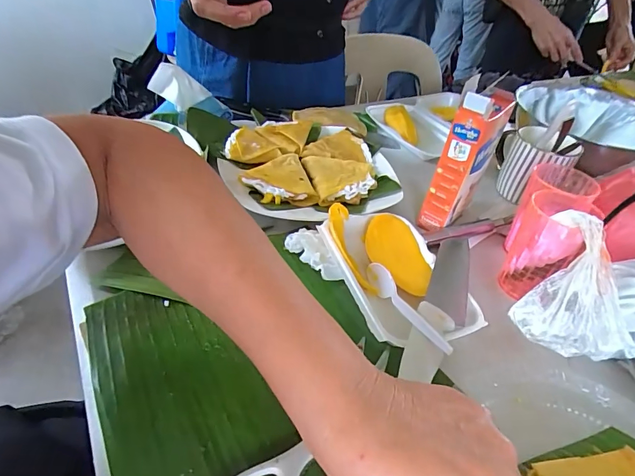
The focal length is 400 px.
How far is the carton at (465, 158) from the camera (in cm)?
47.8
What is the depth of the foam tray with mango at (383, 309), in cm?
41.2
